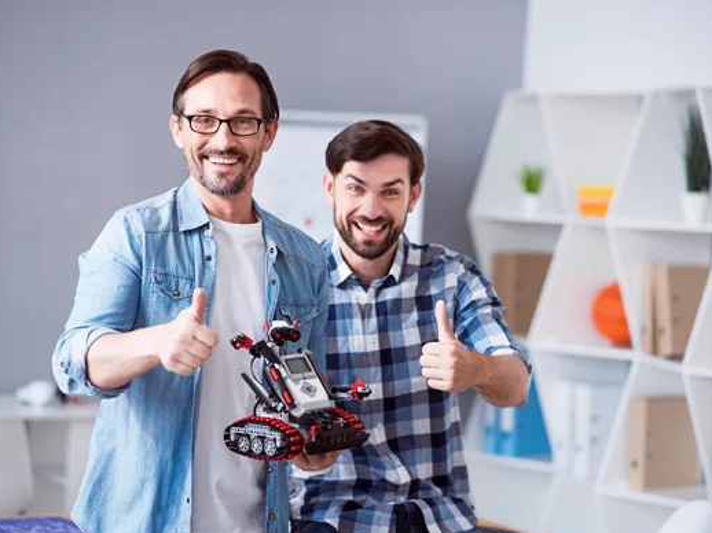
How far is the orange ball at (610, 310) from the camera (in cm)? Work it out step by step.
Opposite edges: (607, 284), (622, 346)
True size ≈ 24.9 cm
Apparent size = √((622 − 607)² + (346 − 284)²) = 64 px
Focal length ≈ 1150 px
Distance from the camera = focal length × true size ÷ apparent size = 1150 × 24.9 ÷ 64 = 447.4 cm
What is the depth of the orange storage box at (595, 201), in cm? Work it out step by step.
Opposite edges: (577, 192), (613, 192)
True size ≈ 14.1 cm
Apparent size = 613 − 577 = 36 px
Distance from the camera = focal length × true size ÷ apparent size = 1150 × 14.1 ÷ 36 = 450.4 cm
